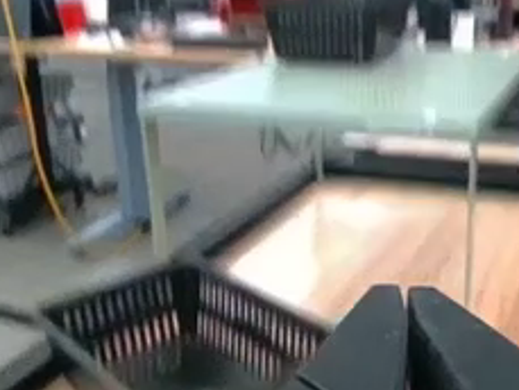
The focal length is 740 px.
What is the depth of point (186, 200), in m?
2.984
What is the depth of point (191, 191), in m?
3.085
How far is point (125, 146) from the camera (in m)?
2.834
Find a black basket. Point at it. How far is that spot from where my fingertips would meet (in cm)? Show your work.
Where the fingertips would meet: at (409, 325), depth ~ 11.0 cm
Black basket: at (327, 28), depth ~ 62.1 cm
Ahead = object depth - fingertip depth = 62.1 - 11.0 = 51.1 cm
Right of the fingertips ~ -2.2 cm
Down from the fingertips ~ -16.2 cm
Total distance = sqrt(ahead**2 + right**2 + down**2) = sqrt(51.1**2 + (-2.2)**2 + (-16.2)**2) = 53.7 cm
